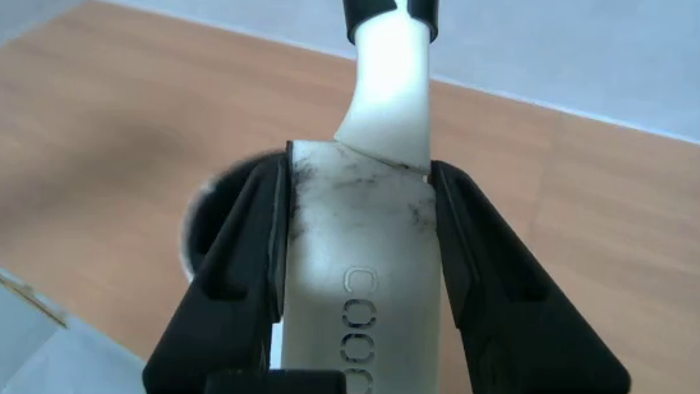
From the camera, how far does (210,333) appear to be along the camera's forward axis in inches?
2.86

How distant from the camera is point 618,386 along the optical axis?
2.66 inches

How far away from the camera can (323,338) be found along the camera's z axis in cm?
10.8

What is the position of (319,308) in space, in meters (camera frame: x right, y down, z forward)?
(-0.008, 0.029, 0.109)

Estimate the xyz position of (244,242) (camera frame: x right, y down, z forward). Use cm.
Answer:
(-2.5, 1.0, 9.6)

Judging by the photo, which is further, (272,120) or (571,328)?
(272,120)

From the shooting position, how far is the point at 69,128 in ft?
2.27

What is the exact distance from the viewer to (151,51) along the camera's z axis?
33.67 inches

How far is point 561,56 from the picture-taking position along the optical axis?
2.021 ft

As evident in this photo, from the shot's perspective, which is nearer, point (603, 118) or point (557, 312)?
point (557, 312)

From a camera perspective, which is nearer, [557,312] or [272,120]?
[557,312]

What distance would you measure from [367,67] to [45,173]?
68.3cm

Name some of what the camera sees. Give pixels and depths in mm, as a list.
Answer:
- holder (206,216): 298 mm
- knife (362,274): 111 mm

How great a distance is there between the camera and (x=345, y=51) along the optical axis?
792 millimetres

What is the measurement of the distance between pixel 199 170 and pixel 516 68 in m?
0.52

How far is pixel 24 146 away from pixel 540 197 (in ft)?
2.66

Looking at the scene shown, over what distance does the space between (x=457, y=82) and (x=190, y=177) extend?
0.47 metres

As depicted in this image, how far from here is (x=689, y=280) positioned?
0.47 meters
